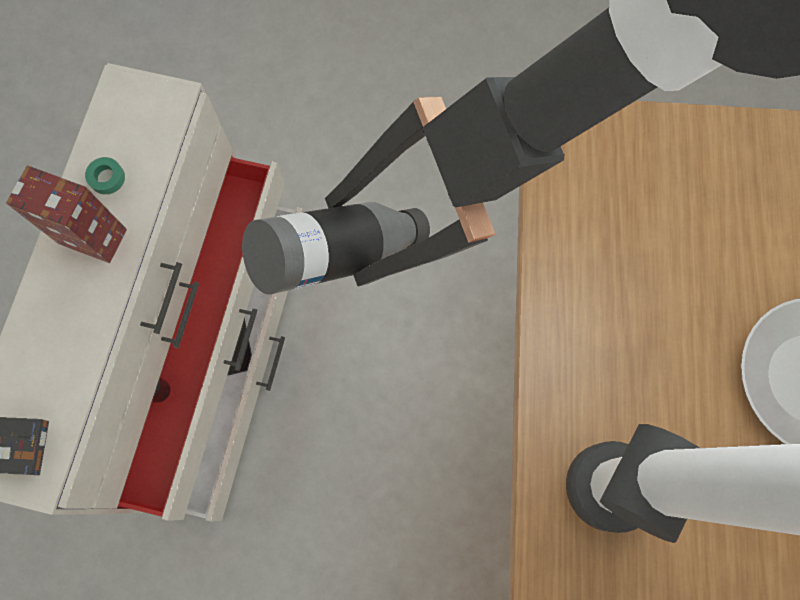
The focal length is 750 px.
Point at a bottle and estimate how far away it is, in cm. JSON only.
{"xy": [326, 243], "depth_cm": 49.6}
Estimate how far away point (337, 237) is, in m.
0.503
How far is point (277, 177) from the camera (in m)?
1.582
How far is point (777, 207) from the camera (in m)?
0.922
